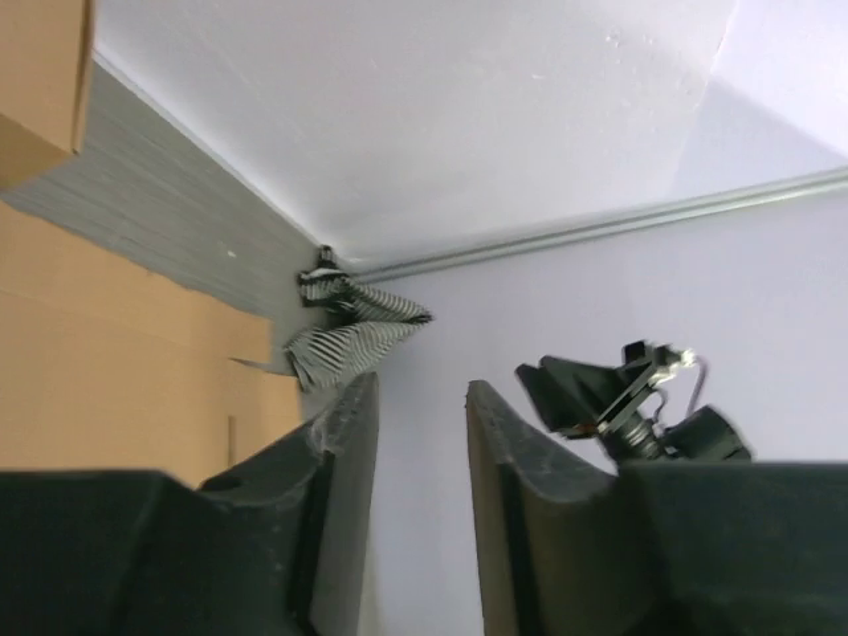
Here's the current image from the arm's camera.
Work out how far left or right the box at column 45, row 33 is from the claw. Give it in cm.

left 24.4cm

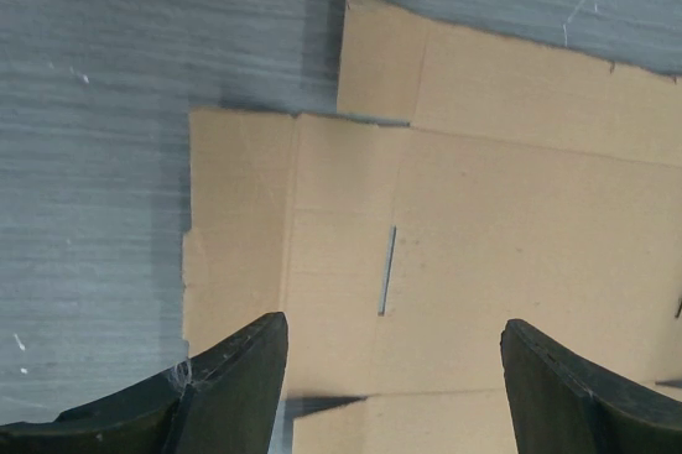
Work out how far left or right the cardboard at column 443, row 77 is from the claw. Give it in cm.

right 2.9cm

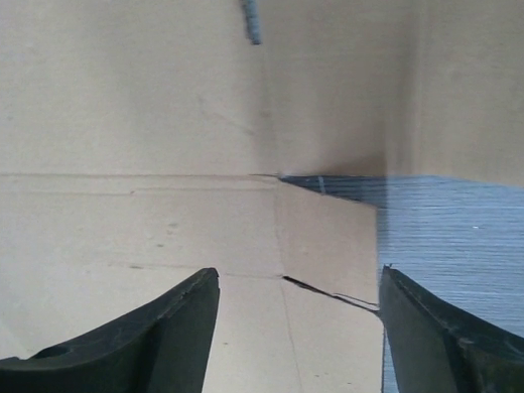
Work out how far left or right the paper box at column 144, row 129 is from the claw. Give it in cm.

left 7.6cm

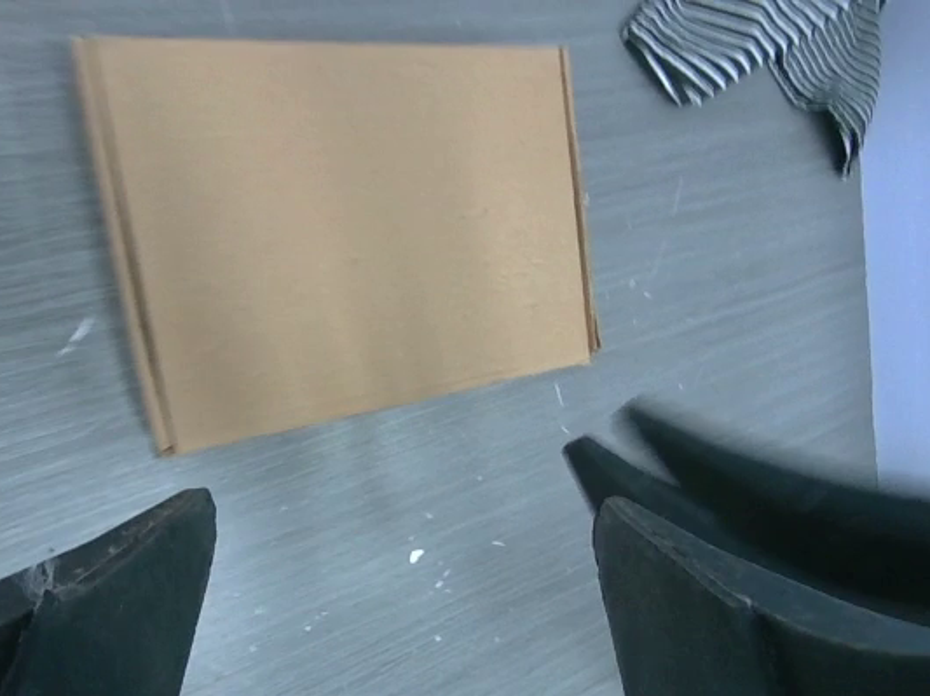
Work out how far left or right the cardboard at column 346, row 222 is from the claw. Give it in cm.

left 2.9cm

